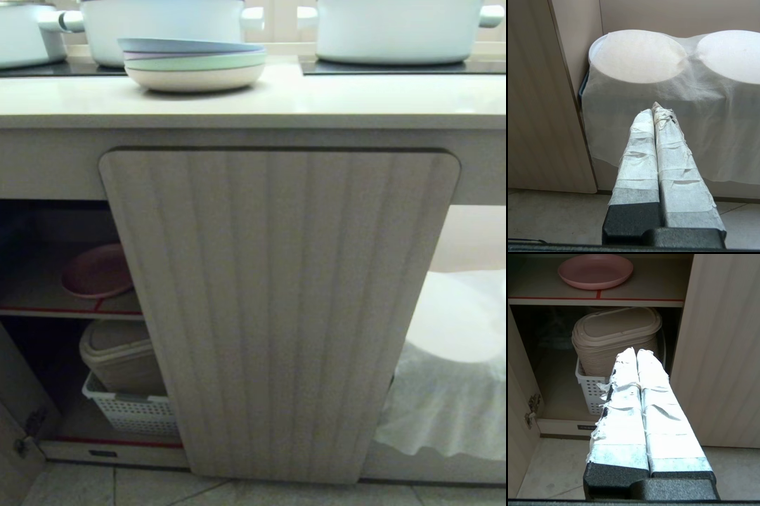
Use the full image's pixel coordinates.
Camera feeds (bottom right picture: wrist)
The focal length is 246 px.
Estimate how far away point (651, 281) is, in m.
0.620
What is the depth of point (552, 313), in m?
1.094
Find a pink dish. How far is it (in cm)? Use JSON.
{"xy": [595, 271], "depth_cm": 66.3}
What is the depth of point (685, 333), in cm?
48.3
